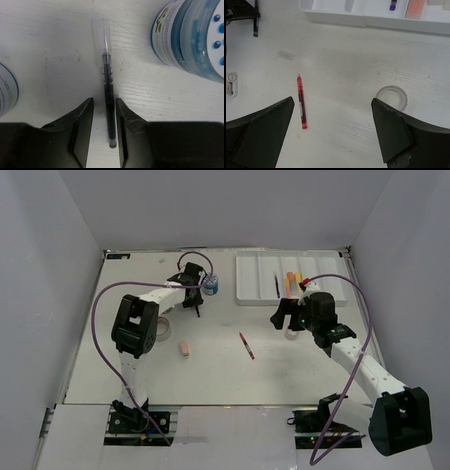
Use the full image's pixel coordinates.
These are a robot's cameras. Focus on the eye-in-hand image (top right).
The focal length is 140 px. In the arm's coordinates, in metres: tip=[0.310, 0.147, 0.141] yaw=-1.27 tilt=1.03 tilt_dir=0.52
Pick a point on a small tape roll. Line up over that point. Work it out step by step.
Small tape roll: pixel (391, 97)
Spot straight below the gripper: (356, 100)
Error right in the picture ≈ 0.064 m
Error up in the picture ≈ 0.007 m
Picture right, in the arm's axes = (cos(yaw), sin(yaw)) = (cos(-1.27), sin(-1.27)) = (0.296, -0.955)
Picture up, in the arm's axes = (-sin(yaw), cos(yaw)) = (0.955, 0.296)
Move = error right × picture right + error up × picture up = 0.064 × (0.296, -0.955) + 0.007 × (0.955, 0.296) = (0.026, -0.059) m
Goal = tip + move = (0.310, 0.147) + (0.026, -0.059) = (0.336, 0.088) m
Distance to move = √(0.026² + (-0.059)²) = 0.064 m
Lined up already (within 0.02 m)? 0.064 ≥ 0.02, so no
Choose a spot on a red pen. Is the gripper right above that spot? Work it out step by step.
Red pen: pixel (301, 103)
Spot straight below the gripper: (356, 100)
Error right in the picture ≈ -0.120 m
Error up in the picture ≈ -0.007 m
Picture right, in the arm's axes = (cos(yaw), sin(yaw)) = (cos(-1.27), sin(-1.27)) = (0.296, -0.955)
Picture up, in the arm's axes = (-sin(yaw), cos(yaw)) = (0.955, 0.296)
Move = error right × picture right + error up × picture up = -0.120 × (0.296, -0.955) + (-0.007) × (0.955, 0.296) = (-0.042, 0.113) m
Goal = tip + move = (0.310, 0.147) + (-0.042, 0.113) = (0.268, 0.260) m
Distance to move = √((-0.042)² + 0.113²) = 0.121 m
Lined up (within 0.02 m)? 0.121 ≥ 0.02, so no
